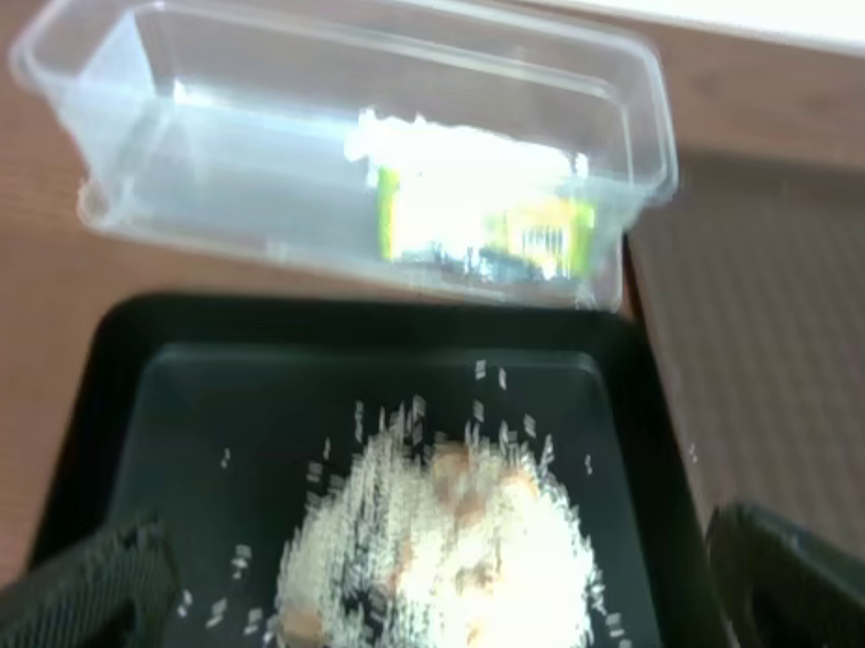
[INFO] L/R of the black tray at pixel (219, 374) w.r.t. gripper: Left.
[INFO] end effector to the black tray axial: 0.20 meters.
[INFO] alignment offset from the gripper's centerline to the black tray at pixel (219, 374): Left 0.11 meters; down 0.09 meters.
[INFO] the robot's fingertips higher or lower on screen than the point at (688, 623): Higher.
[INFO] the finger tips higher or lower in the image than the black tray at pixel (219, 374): Lower.
